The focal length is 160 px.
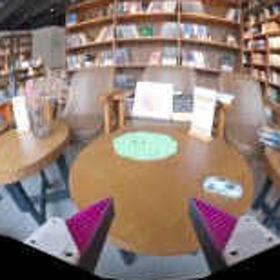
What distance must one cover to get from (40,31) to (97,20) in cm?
441.0

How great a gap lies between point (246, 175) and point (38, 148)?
32.09 inches

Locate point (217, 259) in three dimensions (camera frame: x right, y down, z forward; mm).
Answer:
(42, 69, 63)

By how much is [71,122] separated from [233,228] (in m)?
1.245

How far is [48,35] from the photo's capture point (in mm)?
4259

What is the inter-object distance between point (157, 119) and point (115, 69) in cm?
144.4

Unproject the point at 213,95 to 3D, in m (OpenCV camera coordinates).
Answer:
(0.289, -0.178, 0.566)

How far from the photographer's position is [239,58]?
168.9 cm

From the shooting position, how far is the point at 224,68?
1.827 meters

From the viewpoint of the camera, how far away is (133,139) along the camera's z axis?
672 millimetres

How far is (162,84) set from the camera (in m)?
1.201

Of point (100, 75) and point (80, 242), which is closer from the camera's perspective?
point (80, 242)

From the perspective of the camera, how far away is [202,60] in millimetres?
1786

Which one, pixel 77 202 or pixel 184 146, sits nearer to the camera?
pixel 77 202

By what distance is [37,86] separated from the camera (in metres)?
0.584

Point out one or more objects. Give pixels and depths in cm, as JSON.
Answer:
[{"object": "wooden chair", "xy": [120, 111], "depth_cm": 113.2}, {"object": "mouse", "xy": [222, 186], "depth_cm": 37.9}, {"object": "flat round green mat", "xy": [146, 146], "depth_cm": 61.5}, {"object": "round wooden table", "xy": [140, 191], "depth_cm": 40.3}]

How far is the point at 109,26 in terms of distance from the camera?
1798 millimetres

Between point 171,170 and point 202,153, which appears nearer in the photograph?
point 171,170
